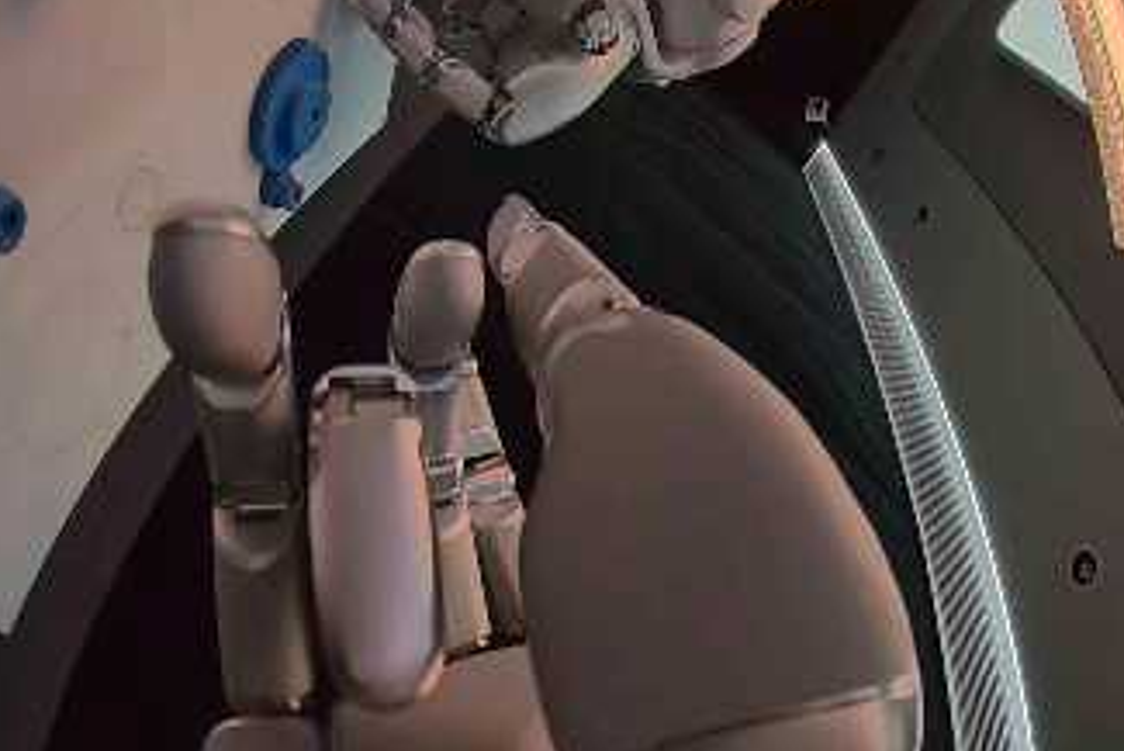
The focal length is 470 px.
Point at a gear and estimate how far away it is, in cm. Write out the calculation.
Position in the image: (288, 105)
Edges: (270, 170), (312, 46)
Apparent size = sqrt((312 - 270)**2 + (170 - 46)**2) = 131 px
Real size ~ 5.9 cm
Depth = focal length * real size / apparent size = 470 * 5.9 / 131 = 21.2 cm
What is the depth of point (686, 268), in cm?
137.2
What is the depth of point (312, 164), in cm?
28.3
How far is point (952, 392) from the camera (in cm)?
154.6
